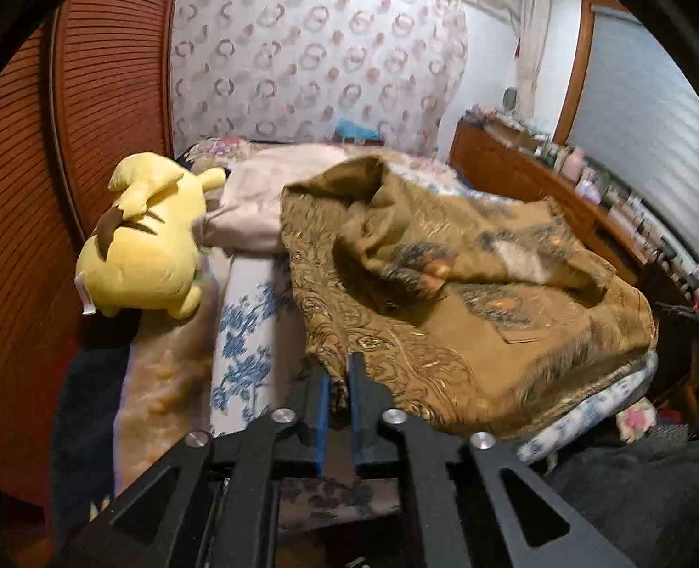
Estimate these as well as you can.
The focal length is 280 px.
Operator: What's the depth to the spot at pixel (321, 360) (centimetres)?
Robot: The camera is 11.4 cm from the spot at pixel (321, 360).
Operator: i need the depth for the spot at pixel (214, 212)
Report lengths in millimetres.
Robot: 257 mm.
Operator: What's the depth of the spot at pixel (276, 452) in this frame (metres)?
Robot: It's about 0.066 m away.
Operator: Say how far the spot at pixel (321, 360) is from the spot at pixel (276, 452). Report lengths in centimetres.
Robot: It's about 5.0 cm.
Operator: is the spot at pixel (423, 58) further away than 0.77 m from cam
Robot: Yes
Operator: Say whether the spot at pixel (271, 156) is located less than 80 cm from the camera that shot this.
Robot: Yes
